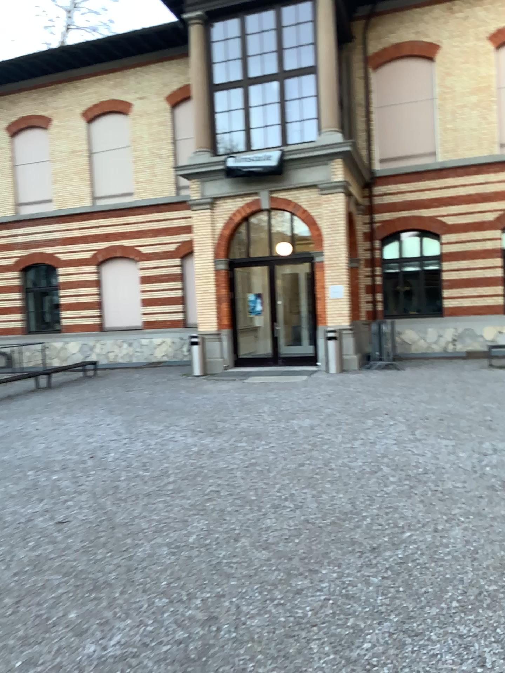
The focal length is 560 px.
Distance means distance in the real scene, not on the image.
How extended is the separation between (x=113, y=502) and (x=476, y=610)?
302cm

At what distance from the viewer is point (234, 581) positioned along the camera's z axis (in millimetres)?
3352

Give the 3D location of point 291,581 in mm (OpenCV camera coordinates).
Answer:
(241, 1497, 3301)

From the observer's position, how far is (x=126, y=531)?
4.18 metres

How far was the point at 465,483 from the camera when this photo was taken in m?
4.76

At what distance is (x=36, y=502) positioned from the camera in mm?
4871

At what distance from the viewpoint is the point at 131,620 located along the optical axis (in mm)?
2992

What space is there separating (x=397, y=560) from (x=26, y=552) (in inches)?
100

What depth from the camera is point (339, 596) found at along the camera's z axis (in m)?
3.09

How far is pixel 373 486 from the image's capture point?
15.8 ft

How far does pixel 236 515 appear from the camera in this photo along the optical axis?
4.38 meters

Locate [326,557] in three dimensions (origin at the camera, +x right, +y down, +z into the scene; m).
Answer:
(0.48, 1.47, 3.58)

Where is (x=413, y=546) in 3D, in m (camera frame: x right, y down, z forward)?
(1.06, 1.43, 3.64)

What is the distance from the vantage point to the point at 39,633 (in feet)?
9.57
